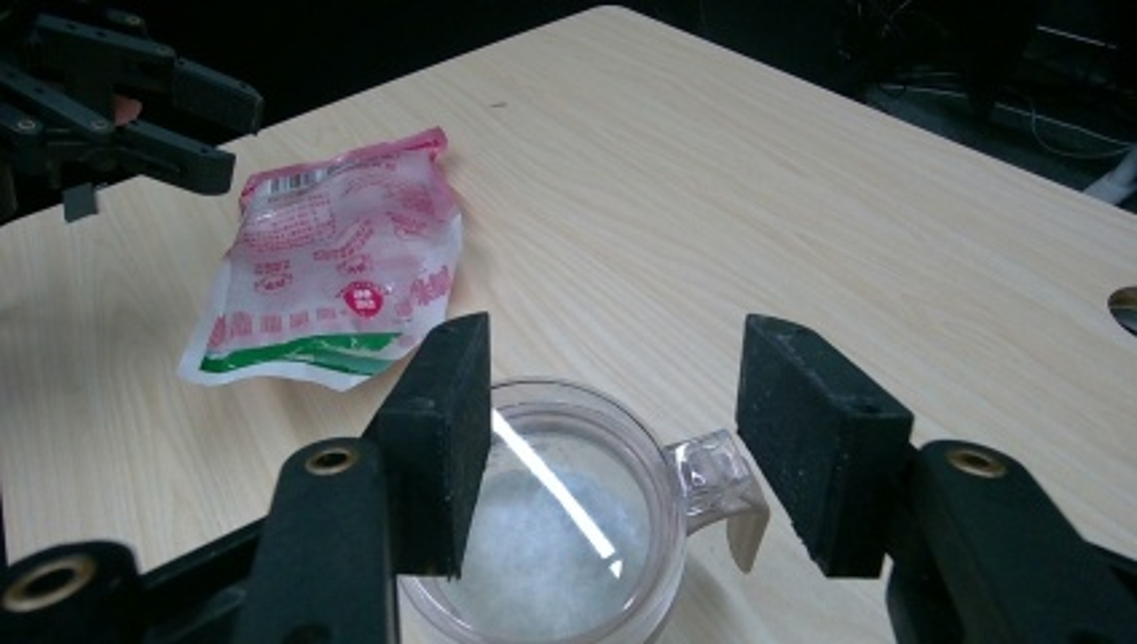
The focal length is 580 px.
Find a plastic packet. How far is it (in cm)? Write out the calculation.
Position in the image: (333, 280)
Opposite edges: (230, 251), (454, 263)
Apparent size = sqrt((454 - 230)^2 + (263 - 251)^2) = 224 px
True size: about 12.5 cm
Distance = focal length * true size / apparent size = 580 * 12.5 / 224 = 32.4 cm
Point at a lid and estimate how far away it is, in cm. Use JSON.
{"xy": [575, 548], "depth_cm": 17.4}
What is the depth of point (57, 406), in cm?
30.9
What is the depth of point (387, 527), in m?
0.061
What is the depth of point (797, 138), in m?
0.438
